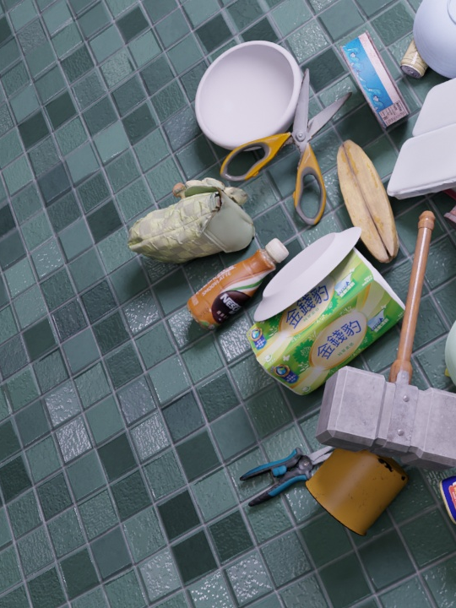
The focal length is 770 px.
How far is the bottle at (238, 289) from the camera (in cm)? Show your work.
Endpoints: (194, 320), (285, 245)
Actual span ≈ 17.2 cm
Span in the image = sqrt((285 - 194)^2 + (320 - 245)^2) = 118 px
Depth = focal length * actual span / span in the image = 770 * 17.2 / 118 = 112.2 cm
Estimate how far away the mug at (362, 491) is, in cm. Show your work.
Endpoints: (391, 459), (339, 522)
Actual span ≈ 10.5 cm
Span in the image = sqrt((391 - 339)^2 + (522 - 459)^2) = 82 px
Depth = focal length * actual span / span in the image = 770 * 10.5 / 82 = 98.6 cm
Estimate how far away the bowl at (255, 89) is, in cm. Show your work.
Endpoints: (195, 94), (299, 93)
Actual span ≈ 16.0 cm
Span in the image = sqrt((299 - 195)^2 + (94 - 93)^2) = 104 px
Depth = focal length * actual span / span in the image = 770 * 16.0 / 104 = 118.5 cm
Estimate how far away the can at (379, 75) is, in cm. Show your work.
Endpoints: (351, 39), (397, 123)
Actual span ≈ 13.5 cm
Span in the image = sqrt((397 - 351)^2 + (123 - 39)^2) = 96 px
Depth = focal length * actual span / span in the image = 770 * 13.5 / 96 = 108.3 cm
